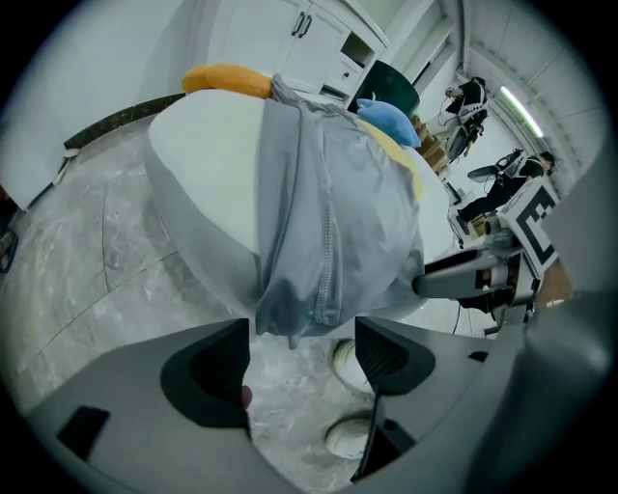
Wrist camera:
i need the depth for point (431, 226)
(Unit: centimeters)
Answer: 24.9 cm
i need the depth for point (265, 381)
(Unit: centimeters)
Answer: 20.8 cm
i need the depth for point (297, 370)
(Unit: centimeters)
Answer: 23.7 cm
